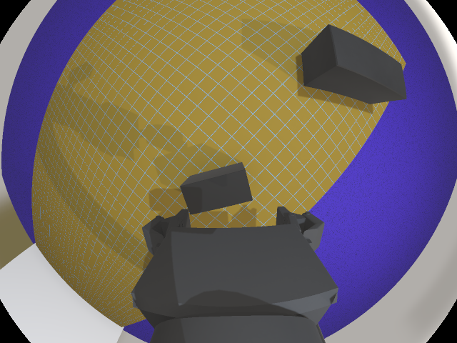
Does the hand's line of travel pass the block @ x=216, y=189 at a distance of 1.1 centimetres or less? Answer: no
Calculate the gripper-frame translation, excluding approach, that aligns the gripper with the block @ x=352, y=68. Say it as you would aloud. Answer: right fourteen centimetres, then up seventeen centimetres
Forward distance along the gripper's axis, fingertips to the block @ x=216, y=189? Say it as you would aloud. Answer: five centimetres
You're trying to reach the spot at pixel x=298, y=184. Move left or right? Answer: right
